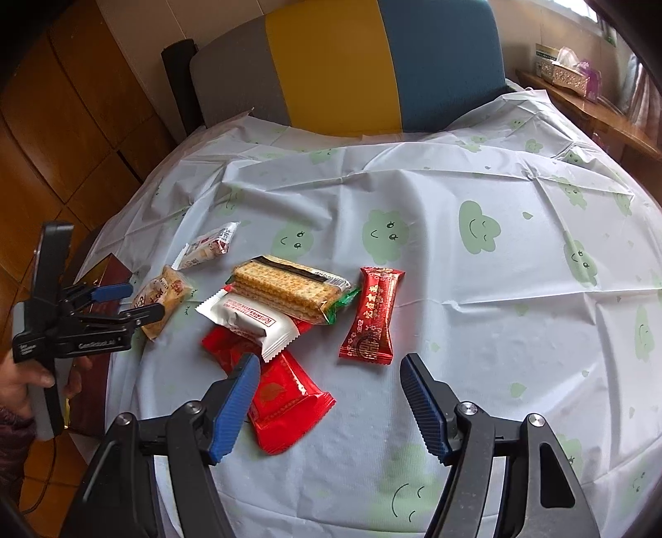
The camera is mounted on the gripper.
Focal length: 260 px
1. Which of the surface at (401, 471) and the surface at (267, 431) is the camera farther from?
surface at (267, 431)
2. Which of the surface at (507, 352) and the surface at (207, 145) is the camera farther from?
surface at (207, 145)
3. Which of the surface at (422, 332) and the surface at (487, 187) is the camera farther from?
surface at (487, 187)
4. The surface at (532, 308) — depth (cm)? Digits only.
15.8
